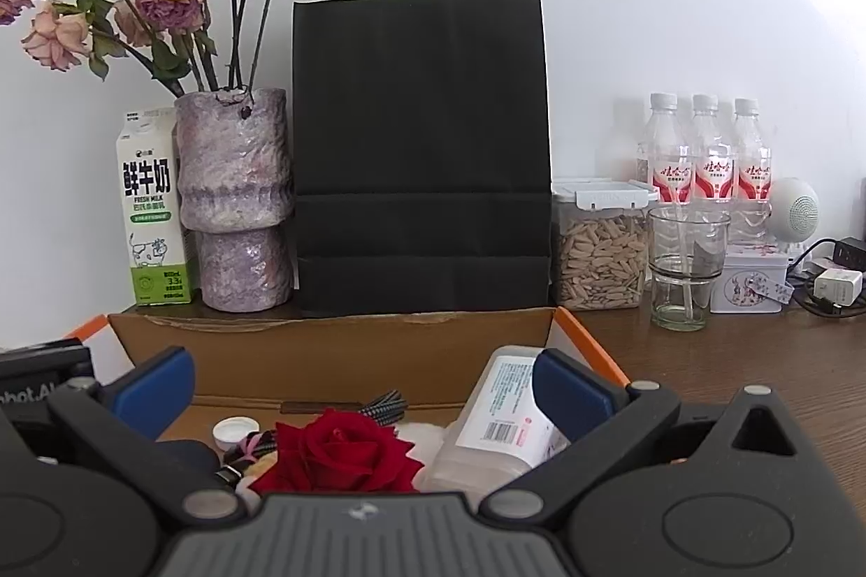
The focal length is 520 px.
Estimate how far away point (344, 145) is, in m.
0.514
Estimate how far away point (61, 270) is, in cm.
73.7
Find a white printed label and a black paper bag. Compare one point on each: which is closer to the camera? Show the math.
White printed label: at (494, 423), depth ≈ 19.6 cm
Black paper bag: at (421, 151), depth ≈ 50.2 cm
Comparison: 19.6 < 50.2
Closer to the camera: white printed label
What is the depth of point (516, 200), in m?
0.485
